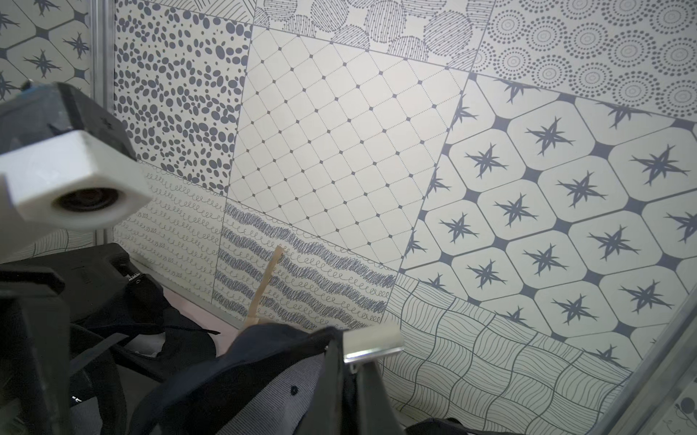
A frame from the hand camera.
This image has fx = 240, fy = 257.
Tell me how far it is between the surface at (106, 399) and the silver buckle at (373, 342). I get 45.7 centimeters.
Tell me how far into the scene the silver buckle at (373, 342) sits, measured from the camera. Roughly 7.9 centimeters from the viewpoint.
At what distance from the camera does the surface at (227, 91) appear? I'd say 51.9 centimeters.
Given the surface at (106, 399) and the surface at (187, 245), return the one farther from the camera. I'd go with the surface at (187, 245).
